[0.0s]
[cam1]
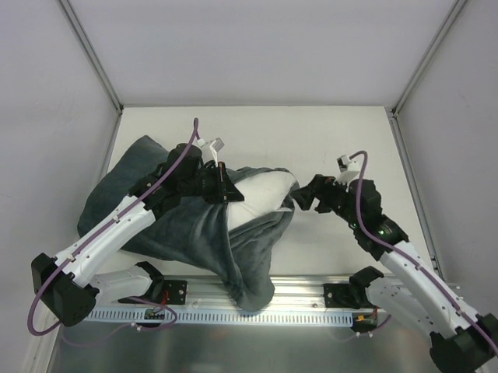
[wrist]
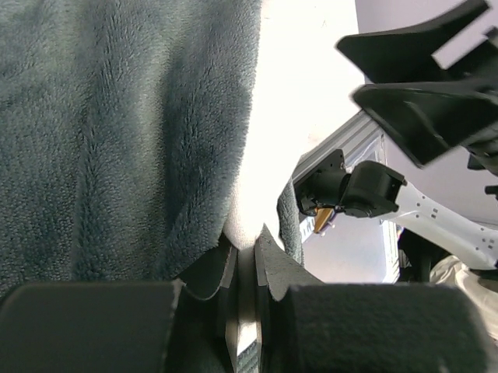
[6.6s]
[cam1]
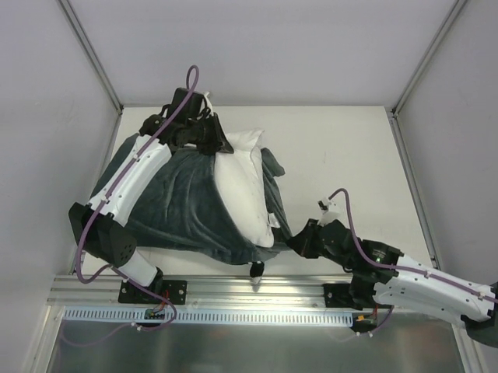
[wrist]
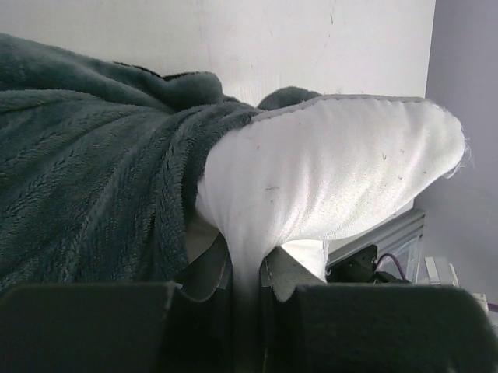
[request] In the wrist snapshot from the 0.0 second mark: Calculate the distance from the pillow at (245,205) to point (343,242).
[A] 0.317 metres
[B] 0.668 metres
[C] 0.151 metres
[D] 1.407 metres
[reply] [B]
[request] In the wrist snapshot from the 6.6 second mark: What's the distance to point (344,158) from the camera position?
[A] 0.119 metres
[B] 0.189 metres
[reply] [A]
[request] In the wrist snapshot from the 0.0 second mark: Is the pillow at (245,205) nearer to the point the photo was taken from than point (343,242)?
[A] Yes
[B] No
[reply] [A]
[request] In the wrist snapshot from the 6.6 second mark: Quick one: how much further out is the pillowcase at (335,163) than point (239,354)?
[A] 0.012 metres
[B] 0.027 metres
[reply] [B]
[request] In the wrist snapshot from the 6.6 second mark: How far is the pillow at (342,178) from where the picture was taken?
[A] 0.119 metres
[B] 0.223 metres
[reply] [A]
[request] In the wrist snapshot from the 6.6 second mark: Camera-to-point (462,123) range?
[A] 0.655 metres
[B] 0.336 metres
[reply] [A]
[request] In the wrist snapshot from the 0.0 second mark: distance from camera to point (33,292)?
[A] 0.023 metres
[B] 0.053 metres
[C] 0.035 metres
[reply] [C]
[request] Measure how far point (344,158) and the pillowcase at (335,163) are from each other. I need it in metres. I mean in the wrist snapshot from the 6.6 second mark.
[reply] 0.006 metres
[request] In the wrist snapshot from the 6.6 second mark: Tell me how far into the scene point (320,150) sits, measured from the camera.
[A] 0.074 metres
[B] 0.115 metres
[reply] [B]
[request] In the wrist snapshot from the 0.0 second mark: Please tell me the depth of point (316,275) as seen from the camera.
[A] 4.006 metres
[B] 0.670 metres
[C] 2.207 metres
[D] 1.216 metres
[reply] [B]
